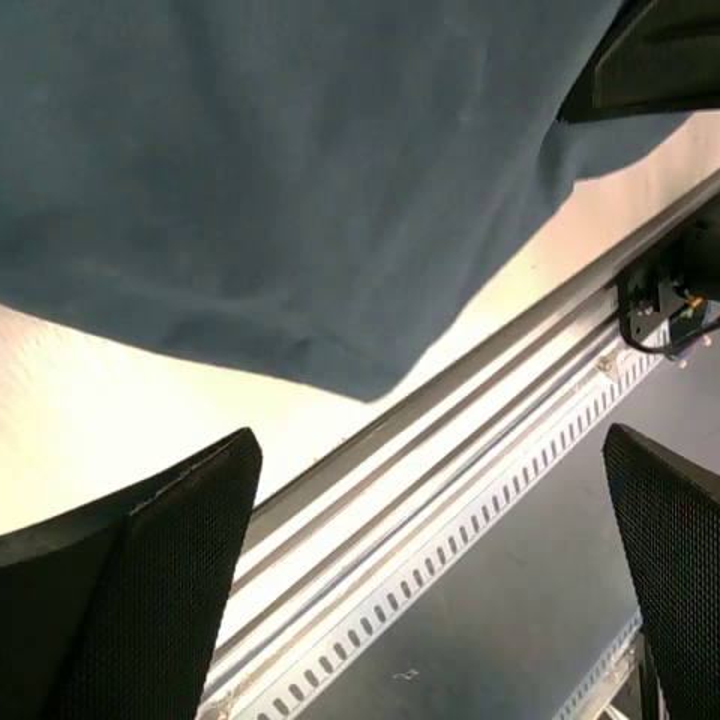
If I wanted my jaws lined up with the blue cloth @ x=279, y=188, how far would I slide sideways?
My estimate is 5.3 cm to the left.
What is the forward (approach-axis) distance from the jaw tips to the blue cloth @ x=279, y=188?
Around 10.5 cm forward.
